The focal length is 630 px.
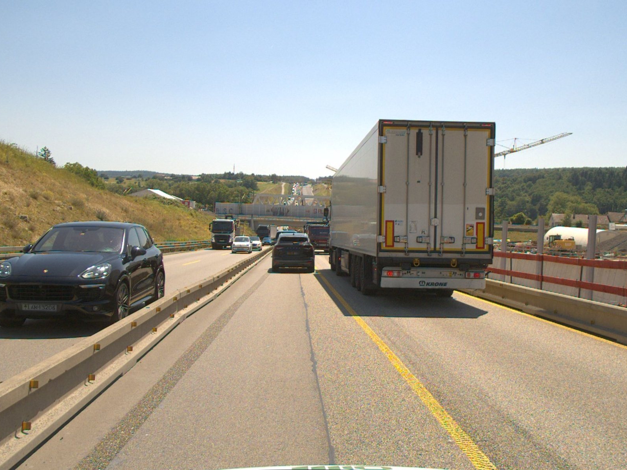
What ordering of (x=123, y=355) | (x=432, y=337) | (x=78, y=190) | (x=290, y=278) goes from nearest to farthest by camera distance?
(x=123, y=355)
(x=432, y=337)
(x=290, y=278)
(x=78, y=190)

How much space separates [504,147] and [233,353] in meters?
8.15

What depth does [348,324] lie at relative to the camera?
10998 mm

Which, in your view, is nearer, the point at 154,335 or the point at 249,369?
the point at 249,369

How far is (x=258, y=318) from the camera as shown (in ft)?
38.3

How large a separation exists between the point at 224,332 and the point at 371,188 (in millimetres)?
6592

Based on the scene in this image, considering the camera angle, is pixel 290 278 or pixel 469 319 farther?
pixel 290 278

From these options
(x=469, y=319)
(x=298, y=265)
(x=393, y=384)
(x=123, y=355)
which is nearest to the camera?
(x=393, y=384)

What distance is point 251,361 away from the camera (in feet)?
24.8

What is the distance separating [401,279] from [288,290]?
4.86m

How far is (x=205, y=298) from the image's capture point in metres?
13.6

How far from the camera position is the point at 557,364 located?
784cm

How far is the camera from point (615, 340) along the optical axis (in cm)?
976

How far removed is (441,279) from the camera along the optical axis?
1369 centimetres

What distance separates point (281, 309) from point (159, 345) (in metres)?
4.53

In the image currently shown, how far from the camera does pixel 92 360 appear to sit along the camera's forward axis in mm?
5815

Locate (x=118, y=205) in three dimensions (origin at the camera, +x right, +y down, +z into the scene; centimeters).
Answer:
(-2228, -329, 7224)

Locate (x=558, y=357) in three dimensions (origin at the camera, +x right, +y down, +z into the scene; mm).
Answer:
(3192, 1523, 8290)

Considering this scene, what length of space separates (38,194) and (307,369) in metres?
43.9

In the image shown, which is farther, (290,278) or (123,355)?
(290,278)

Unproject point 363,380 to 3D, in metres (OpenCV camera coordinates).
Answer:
(0.54, 1.49, 6.78)

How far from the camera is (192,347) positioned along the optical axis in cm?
859

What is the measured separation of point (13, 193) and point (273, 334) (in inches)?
1529
